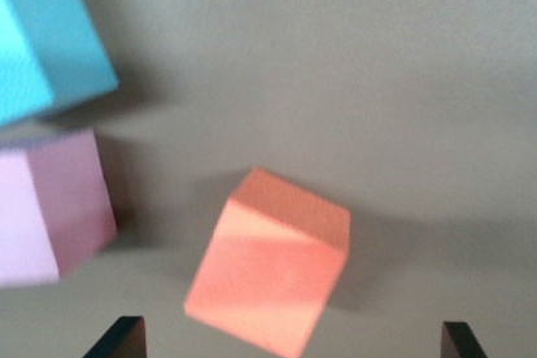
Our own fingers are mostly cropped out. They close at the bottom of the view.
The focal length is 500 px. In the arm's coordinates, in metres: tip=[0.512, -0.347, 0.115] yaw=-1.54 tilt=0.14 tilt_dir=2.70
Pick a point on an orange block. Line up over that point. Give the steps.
Orange block: pixel (276, 252)
Spot straight below the gripper: (312, 263)
Gap right in the picture ≈ -0.016 m
Gap up in the picture ≈ 0.005 m
Picture right, in the arm's axes = (cos(yaw), sin(yaw)) = (cos(-1.54), sin(-1.54)) = (0.031, -1.000)
Picture up, in the arm's axes = (-sin(yaw), cos(yaw)) = (1.000, 0.031)
Move = gap right × picture right + gap up × picture up = -0.016 × (0.031, -1.000) + 0.005 × (1.000, 0.031) = (0.005, 0.016) m
Goal = tip + move = (0.512, -0.347) + (0.005, 0.016) = (0.517, -0.331) m
Distance to move = √(0.005² + 0.016²) = 0.017 m
Lined up before the move (within 0.02 m)? 0.017 < 0.02, so yes
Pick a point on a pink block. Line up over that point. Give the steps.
Pink block: pixel (17, 215)
Spot straight below the gripper: (312, 263)
Gap right in the picture ≈ -0.138 m
Gap up in the picture ≈ 0.022 m
Picture right, in the arm's axes = (cos(yaw), sin(yaw)) = (cos(-1.54), sin(-1.54)) = (0.031, -1.000)
Picture up, in the arm's axes = (-sin(yaw), cos(yaw)) = (1.000, 0.031)
Move = gap right × picture right + gap up × picture up = -0.138 × (0.031, -1.000) + 0.022 × (1.000, 0.031) = (0.018, 0.139) m
Goal = tip + move = (0.512, -0.347) + (0.018, 0.139) = (0.530, -0.208) m
Distance to move = √(0.018² + 0.139²) = 0.140 m
Lined up before the move (within 0.02 m)? 0.140 ≥ 0.02, so no
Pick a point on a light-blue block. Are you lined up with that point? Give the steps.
Light-blue block: pixel (5, 48)
Spot straight below the gripper: (312, 263)
Gap right in the picture ≈ -0.128 m
Gap up in the picture ≈ 0.099 m
Picture right, in the arm's axes = (cos(yaw), sin(yaw)) = (cos(-1.54), sin(-1.54)) = (0.031, -1.000)
Picture up, in the arm's axes = (-sin(yaw), cos(yaw)) = (1.000, 0.031)
Move = gap right × picture right + gap up × picture up = -0.128 × (0.031, -1.000) + 0.099 × (1.000, 0.031) = (0.095, 0.131) m
Goal = tip + move = (0.512, -0.347) + (0.095, 0.131) = (0.607, -0.216) m
Distance to move = √(0.095² + 0.131²) = 0.162 m
Lined up (within 0.02 m)? 0.162 ≥ 0.02, so no
